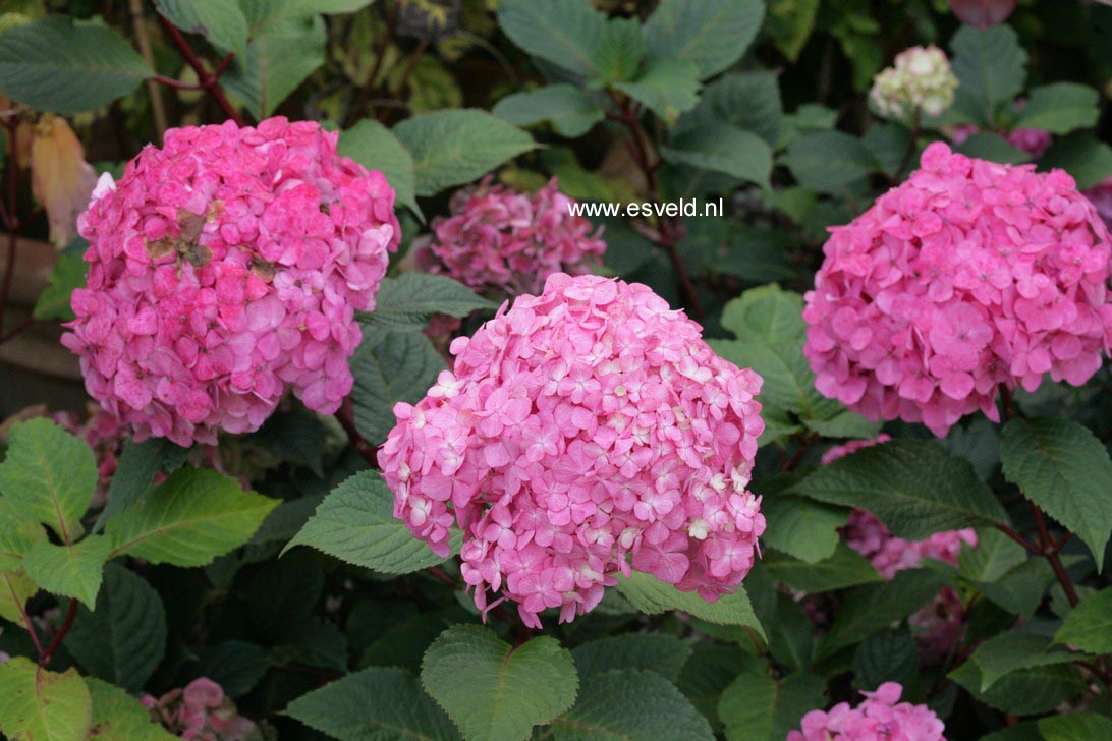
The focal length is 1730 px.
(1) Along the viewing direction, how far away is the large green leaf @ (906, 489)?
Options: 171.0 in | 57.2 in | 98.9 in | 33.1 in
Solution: 33.1 in
